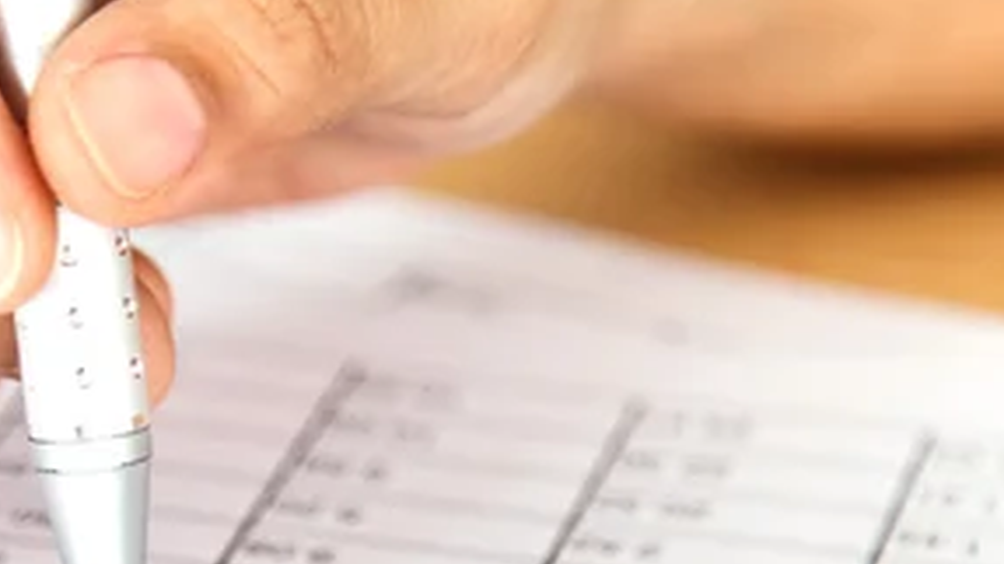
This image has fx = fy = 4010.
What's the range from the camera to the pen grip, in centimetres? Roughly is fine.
35 cm.

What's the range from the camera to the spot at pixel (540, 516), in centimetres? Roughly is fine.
40 cm.

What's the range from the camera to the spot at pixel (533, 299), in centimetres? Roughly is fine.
45 cm.

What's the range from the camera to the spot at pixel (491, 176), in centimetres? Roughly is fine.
50 cm.

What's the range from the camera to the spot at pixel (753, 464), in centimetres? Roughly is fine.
41 cm.

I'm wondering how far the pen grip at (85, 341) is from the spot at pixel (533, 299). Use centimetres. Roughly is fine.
Best guess: 11 cm.

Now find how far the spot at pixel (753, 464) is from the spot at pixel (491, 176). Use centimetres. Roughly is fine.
Around 10 cm.

